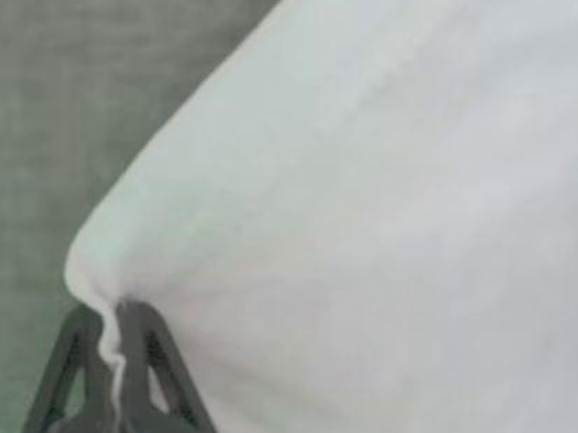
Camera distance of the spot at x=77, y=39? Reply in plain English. From the lens, the spot at x=77, y=39 is about 3.8 inches away.
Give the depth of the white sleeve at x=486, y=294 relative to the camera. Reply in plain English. The z-distance from the camera to the white sleeve at x=486, y=294 is 4.3 inches.
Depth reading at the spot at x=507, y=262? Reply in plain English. The distance between the lens and the spot at x=507, y=262 is 4.3 inches.
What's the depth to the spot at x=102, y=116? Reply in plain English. The camera depth at the spot at x=102, y=116 is 3.9 inches.
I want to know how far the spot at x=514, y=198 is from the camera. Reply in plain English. The photo places the spot at x=514, y=198 at a depth of 4.2 inches.
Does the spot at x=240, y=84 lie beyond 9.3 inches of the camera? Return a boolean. False
